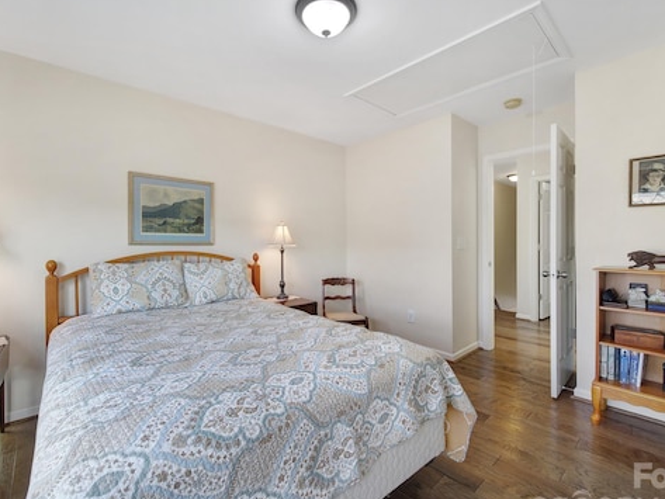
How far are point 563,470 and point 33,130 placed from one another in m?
3.95

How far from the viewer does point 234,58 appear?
2322mm

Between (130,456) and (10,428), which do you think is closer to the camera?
(130,456)

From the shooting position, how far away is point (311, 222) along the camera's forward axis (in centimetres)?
403

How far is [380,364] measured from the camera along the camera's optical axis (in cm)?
143

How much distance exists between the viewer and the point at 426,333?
11.9ft

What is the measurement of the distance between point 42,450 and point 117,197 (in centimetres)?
224

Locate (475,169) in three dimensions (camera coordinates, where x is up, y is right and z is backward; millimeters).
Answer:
(898, 1599, -3739)

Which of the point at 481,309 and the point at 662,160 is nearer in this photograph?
the point at 662,160

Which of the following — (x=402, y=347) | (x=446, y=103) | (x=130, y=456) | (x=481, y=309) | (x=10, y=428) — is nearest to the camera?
(x=130, y=456)

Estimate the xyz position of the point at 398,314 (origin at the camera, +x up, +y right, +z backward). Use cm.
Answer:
(-75, 76, -388)

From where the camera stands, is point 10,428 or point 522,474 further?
point 10,428

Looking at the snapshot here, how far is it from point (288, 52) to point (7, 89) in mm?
1938

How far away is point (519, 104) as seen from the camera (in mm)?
3104

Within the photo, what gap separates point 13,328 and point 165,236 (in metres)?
1.16

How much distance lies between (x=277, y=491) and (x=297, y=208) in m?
3.11

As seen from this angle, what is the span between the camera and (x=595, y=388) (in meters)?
2.32

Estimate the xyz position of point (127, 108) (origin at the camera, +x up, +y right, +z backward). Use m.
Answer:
(1.16, -1.69, -2.70)

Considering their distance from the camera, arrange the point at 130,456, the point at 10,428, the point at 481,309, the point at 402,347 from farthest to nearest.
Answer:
the point at 481,309 → the point at 10,428 → the point at 402,347 → the point at 130,456

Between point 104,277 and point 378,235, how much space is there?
2.80 meters

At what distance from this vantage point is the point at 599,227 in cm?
250

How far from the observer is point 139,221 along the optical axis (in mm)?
2772

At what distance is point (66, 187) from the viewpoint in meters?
2.45
